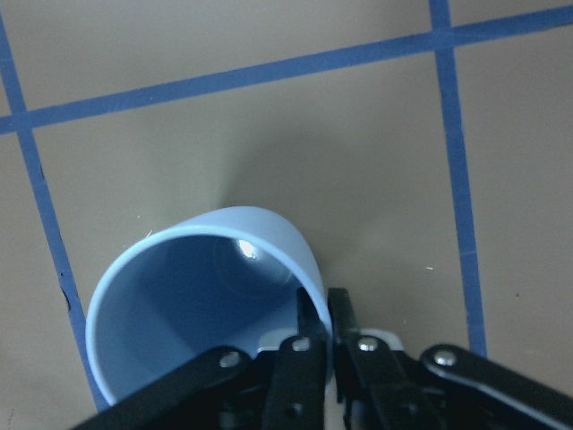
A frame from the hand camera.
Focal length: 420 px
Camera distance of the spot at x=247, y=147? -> 23.4 centimetres
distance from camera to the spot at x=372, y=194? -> 23.5 centimetres
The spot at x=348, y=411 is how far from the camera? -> 11.3 centimetres
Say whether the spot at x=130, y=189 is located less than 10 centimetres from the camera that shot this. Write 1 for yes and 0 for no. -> 0
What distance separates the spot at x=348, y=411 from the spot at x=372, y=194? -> 14.1 centimetres
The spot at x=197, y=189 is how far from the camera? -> 24.1 centimetres
